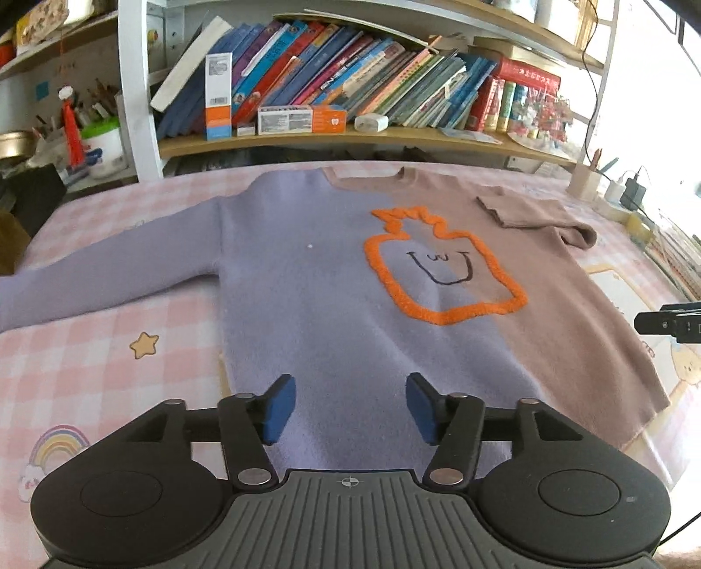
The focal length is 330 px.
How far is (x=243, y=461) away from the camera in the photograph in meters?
0.064

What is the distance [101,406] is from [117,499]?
0.594ft

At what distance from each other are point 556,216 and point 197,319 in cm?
49.4

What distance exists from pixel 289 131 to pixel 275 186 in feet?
0.546

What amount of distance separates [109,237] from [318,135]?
0.346 metres

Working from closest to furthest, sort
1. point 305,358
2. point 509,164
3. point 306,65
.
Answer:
point 305,358, point 306,65, point 509,164

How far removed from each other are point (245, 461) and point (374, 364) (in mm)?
150

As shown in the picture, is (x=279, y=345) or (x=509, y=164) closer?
(x=279, y=345)

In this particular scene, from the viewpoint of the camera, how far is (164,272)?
0.264 m

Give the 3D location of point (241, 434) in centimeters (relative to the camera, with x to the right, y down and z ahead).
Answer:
(-2.8, 3.4, 7.5)

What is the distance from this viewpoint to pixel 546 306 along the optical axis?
27.2cm

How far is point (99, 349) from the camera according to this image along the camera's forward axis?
0.200 meters

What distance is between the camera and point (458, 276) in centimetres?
28.9

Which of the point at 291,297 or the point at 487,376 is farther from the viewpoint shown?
the point at 291,297

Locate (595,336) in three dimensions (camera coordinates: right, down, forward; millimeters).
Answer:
(230, 33, 246)

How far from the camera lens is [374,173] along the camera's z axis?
46.2cm

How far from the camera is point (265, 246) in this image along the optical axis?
0.291 meters

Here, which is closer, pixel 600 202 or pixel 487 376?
pixel 487 376

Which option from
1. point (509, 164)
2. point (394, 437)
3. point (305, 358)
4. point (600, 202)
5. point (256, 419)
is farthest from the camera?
point (509, 164)

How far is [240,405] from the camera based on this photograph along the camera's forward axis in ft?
0.303

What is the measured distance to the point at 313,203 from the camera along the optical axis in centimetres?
35.4

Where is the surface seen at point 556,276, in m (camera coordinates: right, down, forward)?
(0.223, -0.027, 0.307)

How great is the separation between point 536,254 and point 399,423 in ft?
0.896
